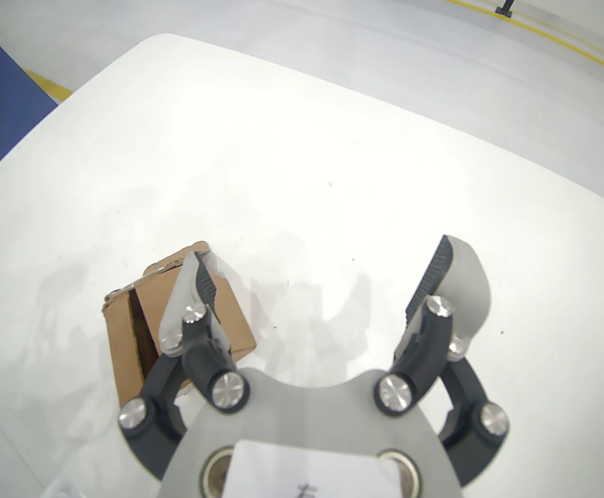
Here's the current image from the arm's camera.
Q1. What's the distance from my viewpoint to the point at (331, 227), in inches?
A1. I'd estimate 10.7 in.

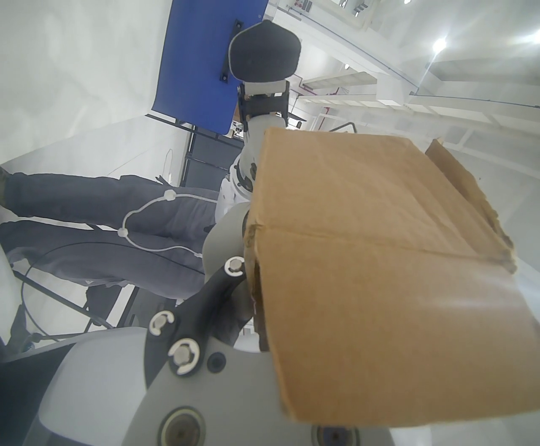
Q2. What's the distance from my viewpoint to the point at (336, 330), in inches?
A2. I'd estimate 2.3 in.

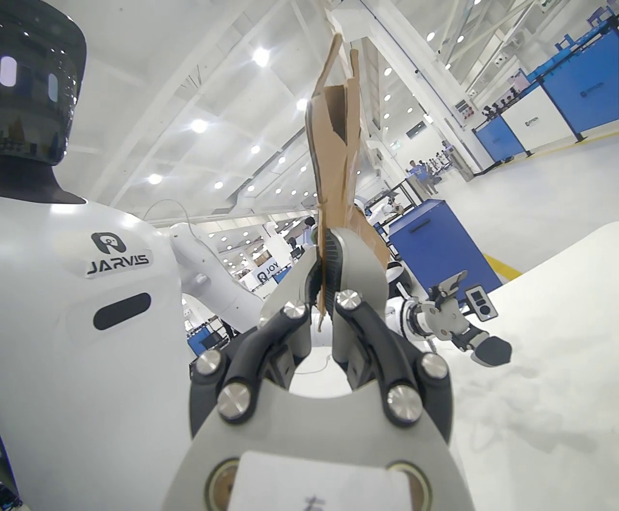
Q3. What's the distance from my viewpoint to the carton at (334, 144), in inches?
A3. I'd estimate 4.6 in.

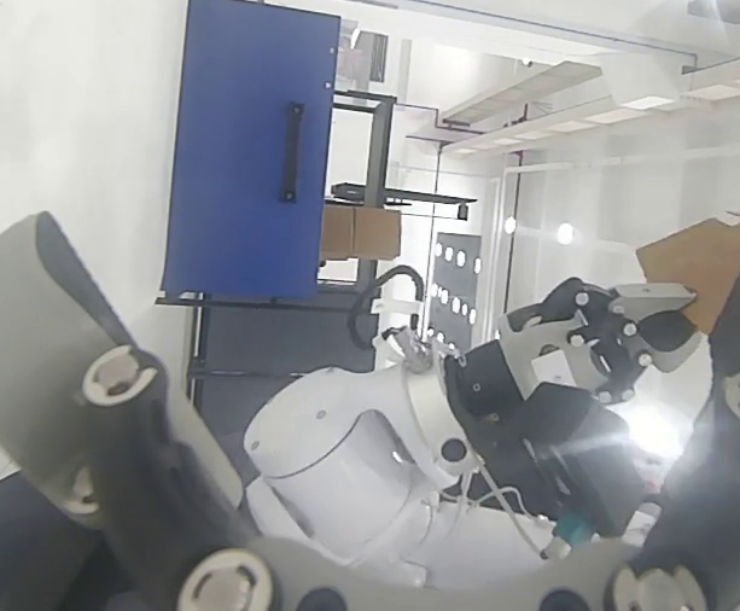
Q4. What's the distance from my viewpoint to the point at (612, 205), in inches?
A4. I'd estimate 273.2 in.

